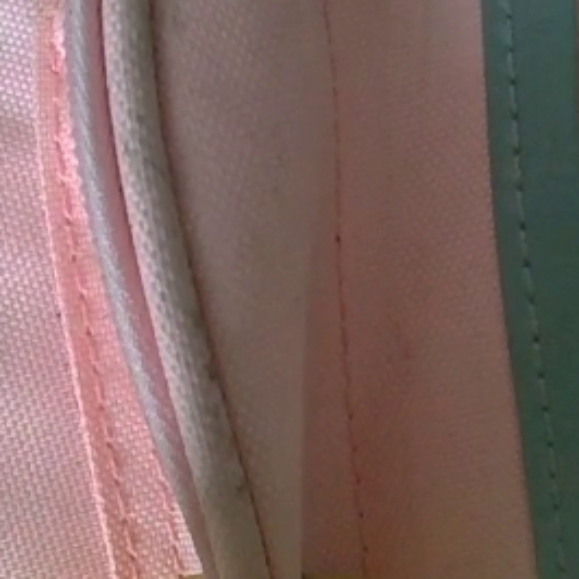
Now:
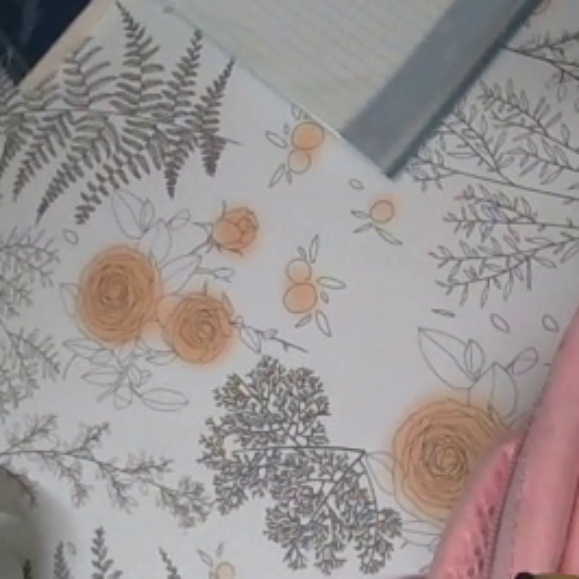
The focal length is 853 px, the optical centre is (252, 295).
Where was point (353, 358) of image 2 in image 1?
hidden
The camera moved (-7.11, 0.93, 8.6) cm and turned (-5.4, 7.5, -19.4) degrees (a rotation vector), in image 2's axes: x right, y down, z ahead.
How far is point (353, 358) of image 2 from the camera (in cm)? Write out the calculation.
Match in image 1: hidden, so can't triangulate
Estimated depth ≈ 29.6 cm
